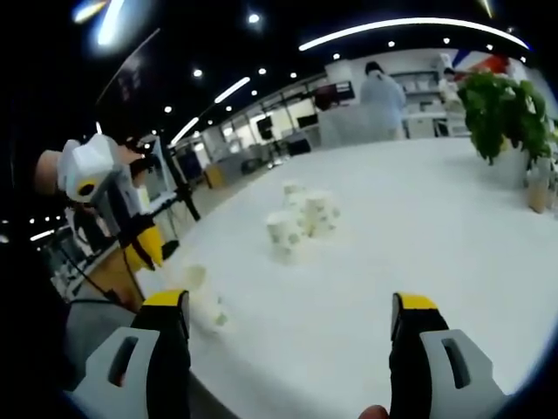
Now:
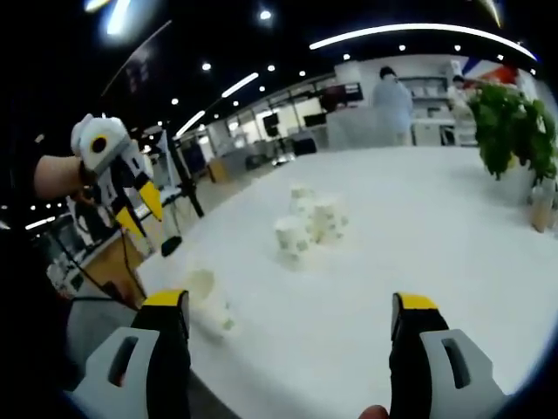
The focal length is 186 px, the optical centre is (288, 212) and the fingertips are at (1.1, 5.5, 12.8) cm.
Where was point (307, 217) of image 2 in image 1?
[299, 211]
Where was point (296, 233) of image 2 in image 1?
[287, 226]
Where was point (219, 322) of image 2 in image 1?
[212, 317]
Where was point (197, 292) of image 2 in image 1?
[192, 288]
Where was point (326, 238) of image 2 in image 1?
[318, 231]
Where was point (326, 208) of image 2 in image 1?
[317, 201]
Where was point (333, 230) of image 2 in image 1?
[325, 221]
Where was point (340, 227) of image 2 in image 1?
[332, 219]
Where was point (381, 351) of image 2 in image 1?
[378, 346]
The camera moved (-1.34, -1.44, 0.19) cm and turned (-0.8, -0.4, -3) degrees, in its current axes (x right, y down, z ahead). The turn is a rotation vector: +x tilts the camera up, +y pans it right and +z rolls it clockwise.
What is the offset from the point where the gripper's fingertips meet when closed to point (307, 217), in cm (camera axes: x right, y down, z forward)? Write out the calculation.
Same point in image 1: (299, 211)
Lens distortion: small
With the camera's turn undone = (299, 211) rotated by (0.8, 0.4, 3) degrees = (300, 209)
Parallax in y = 209 - 217 = -8 px, too small to triangulate
Estimated depth ≈ 36.0 cm
Right of the camera = (x - centre x) * depth / focal length = (307 - 288) * 36.0 / 186 = 3.7 cm
Down from the camera = (y - centre y) * depth / focal length = (217 - 212) * 36.0 / 186 = 1.0 cm
Offset = (right, down, depth) - fingertips = (3.7, 1.0, 36.0) - (1.1, 5.5, 12.8) = (2.6, -4.5, 23.2) cm
Between the fingers? no
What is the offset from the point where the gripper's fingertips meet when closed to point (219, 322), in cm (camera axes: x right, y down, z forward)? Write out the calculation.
Same point in image 1: (212, 317)
Lens distortion: too large to triangulate
Estimated depth ≈ 18.8 cm
Right of the camera ≈ -8.5 cm
Down from the camera ≈ 13.5 cm
Offset = (right, down, depth) - fingertips = (-8.5, 13.5, 18.8) - (1.1, 5.5, 12.8) = (-9.6, 8.0, 6.0) cm
Between the fingers? no
